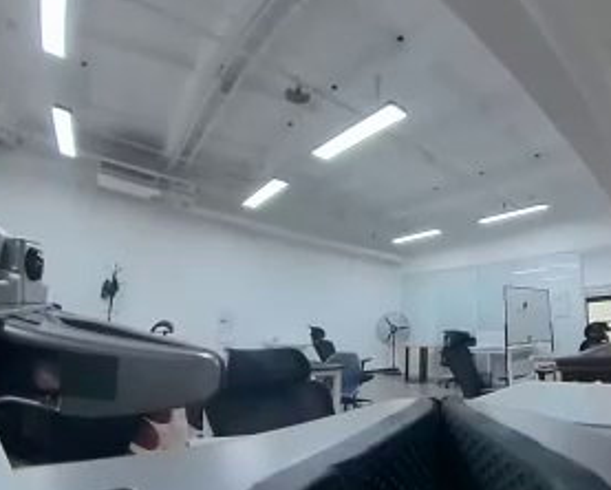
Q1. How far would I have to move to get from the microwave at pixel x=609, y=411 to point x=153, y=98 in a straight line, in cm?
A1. Roughly 485.5 centimetres.

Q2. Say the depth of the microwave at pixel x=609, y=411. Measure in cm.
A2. The camera is 30.1 centimetres from the microwave at pixel x=609, y=411.

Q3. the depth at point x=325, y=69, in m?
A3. Approximately 3.379 metres.

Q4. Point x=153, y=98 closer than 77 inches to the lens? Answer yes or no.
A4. no

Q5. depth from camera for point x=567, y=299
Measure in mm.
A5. 4438 millimetres, roughly.

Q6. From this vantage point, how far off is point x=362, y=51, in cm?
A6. Its depth is about 304.1 centimetres.

